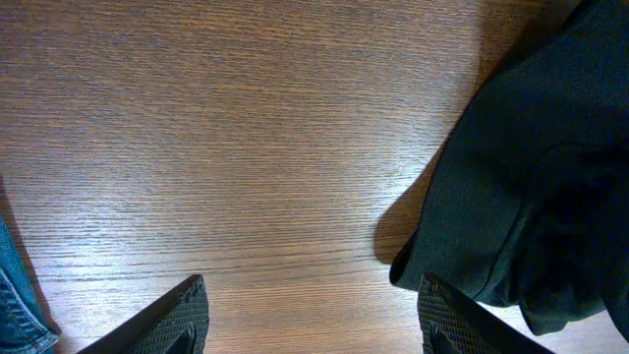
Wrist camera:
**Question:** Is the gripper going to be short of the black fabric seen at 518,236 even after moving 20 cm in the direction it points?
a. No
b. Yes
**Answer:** a

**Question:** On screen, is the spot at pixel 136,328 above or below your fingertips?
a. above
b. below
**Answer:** b

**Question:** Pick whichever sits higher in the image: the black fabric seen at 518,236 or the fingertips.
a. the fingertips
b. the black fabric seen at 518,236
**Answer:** b

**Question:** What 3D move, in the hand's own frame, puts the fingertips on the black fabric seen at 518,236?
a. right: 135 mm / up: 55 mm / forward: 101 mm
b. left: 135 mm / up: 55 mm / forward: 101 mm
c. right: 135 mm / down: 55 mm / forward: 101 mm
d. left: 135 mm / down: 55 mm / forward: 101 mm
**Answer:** c

